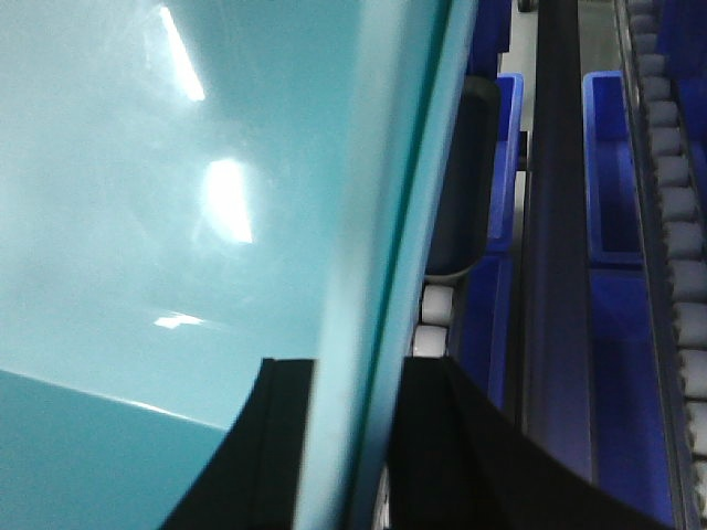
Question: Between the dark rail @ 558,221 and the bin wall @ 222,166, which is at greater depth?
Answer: dark rail

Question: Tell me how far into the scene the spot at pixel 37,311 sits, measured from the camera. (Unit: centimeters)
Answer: 22.4

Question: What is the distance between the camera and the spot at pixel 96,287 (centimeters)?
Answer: 21.7

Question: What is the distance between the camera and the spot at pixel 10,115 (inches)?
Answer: 8.5

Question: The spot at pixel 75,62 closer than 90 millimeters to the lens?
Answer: No.

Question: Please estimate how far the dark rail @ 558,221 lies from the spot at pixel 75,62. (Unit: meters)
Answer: 0.321

